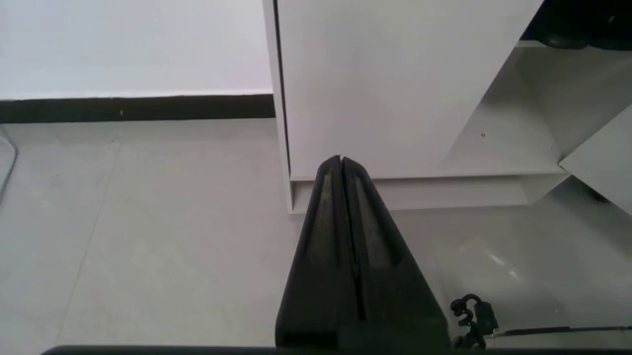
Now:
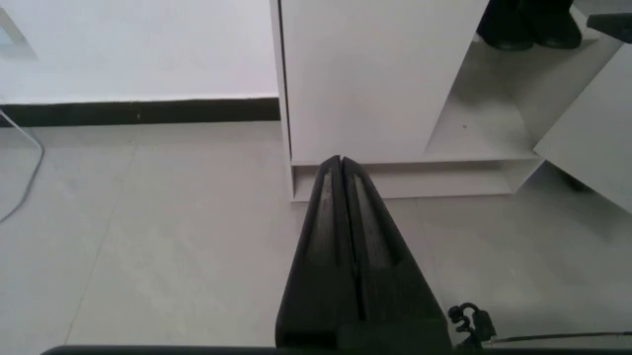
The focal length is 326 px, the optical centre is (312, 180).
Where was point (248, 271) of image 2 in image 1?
[241, 292]
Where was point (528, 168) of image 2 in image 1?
[551, 181]
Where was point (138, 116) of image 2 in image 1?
[121, 113]
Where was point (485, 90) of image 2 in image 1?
[506, 92]
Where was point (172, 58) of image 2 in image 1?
[155, 51]
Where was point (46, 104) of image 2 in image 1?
[17, 99]
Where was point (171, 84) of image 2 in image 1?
[155, 79]
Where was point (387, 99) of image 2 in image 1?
[401, 112]
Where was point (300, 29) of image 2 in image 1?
[300, 34]
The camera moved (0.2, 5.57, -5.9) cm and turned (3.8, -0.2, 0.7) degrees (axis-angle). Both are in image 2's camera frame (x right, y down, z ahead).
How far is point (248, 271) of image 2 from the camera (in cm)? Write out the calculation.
Match in image 1: (241, 292)
Lens distortion: small
Corrected for the turn = (241, 292) rotated by (-3.8, 0.2, -0.7) degrees = (242, 318)
Disparity in y = 318 − 271 = 47 px
Pixels from centre = 318 − 180 = 138 px
Depth = (focal length × move down − pixels from centre × move ahead) ÷ disparity = (326 × 5.57 − 138 × (-5.9)) ÷ 47 = (1815.82 − (-814.2)) ÷ 47 = 2630.02 ÷ 47 = 56.0 cm
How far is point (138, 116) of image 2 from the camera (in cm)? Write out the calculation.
Match in image 1: (121, 113)
Lens distortion: small
Corrected for the turn = (121, 113) rotated by (-3.8, 0.2, -0.7) degrees = (124, 138)
Disparity in y = 138 − 116 = 22 px
Pixels from centre = 138 − 180 = -42 px
Depth = (focal length × move down − pixels from centre × move ahead) ÷ disparity = (326 × 5.57 − (-42) × (-5.9)) ÷ 22 = (1815.82 − 247.8) ÷ 22 = 1568.02 ÷ 22 = 71.3 cm
